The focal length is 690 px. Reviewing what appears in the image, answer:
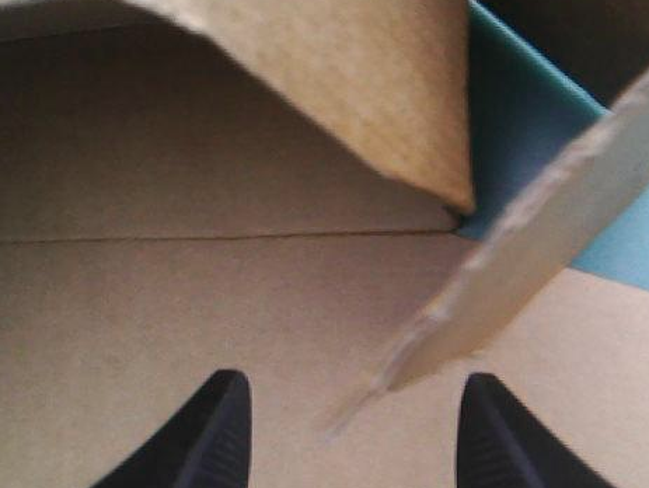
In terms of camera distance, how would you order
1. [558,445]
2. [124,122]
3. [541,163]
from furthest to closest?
1. [124,122]
2. [541,163]
3. [558,445]

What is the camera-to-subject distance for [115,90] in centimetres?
32.0

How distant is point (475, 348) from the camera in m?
0.25

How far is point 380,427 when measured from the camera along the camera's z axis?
0.27m

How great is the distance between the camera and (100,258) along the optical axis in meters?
0.31

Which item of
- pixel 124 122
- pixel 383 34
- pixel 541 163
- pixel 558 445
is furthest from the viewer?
pixel 124 122

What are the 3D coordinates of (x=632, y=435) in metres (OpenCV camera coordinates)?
(0.108, 0.067, 0.241)

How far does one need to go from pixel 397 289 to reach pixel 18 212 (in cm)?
18.2

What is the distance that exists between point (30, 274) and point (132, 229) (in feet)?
0.18

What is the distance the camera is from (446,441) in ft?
0.85

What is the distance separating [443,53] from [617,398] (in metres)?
0.16

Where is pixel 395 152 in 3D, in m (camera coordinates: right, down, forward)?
(0.012, -0.015, 0.115)

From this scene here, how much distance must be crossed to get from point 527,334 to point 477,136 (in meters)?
0.08

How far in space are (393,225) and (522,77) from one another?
0.08 metres

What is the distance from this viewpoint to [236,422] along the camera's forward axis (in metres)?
0.11

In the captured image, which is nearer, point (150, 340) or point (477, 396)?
point (477, 396)

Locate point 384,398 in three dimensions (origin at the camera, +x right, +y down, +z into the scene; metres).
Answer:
(0.023, 0.060, 0.267)

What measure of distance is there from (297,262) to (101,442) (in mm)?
115

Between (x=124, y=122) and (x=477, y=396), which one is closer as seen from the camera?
(x=477, y=396)

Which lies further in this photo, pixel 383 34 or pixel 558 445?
pixel 383 34

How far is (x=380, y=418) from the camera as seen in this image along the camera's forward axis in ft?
0.88

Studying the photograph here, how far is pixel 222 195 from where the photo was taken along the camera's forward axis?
11.74 inches

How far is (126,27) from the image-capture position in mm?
322
